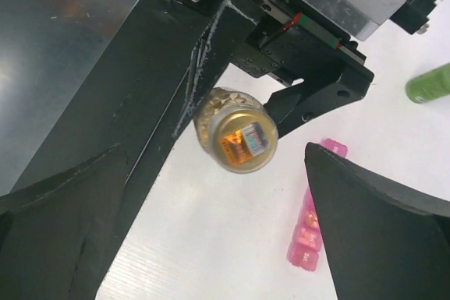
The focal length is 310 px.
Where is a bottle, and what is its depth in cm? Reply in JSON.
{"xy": [447, 79], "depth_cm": 47.7}
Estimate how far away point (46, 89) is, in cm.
44.4
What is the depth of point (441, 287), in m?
0.065
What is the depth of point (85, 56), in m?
0.465
